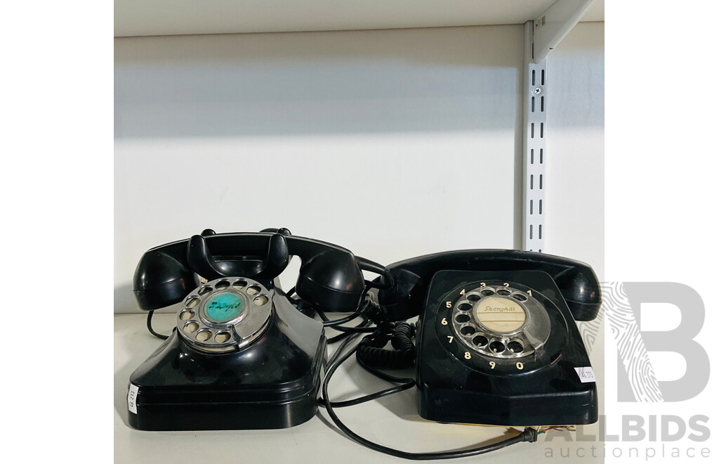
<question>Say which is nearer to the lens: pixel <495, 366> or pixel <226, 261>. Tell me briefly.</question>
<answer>Pixel <495, 366>, by the look of it.</answer>
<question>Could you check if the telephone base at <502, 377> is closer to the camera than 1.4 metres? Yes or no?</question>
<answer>yes</answer>
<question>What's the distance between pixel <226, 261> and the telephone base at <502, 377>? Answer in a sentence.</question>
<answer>They're about 0.350 metres apart.</answer>
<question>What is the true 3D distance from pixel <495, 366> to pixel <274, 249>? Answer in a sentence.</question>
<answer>The distance is about 0.288 metres.</answer>
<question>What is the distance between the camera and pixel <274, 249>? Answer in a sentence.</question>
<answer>I'd estimate 0.785 metres.</answer>
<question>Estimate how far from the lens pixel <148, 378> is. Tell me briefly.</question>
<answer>Depth: 0.687 metres.</answer>
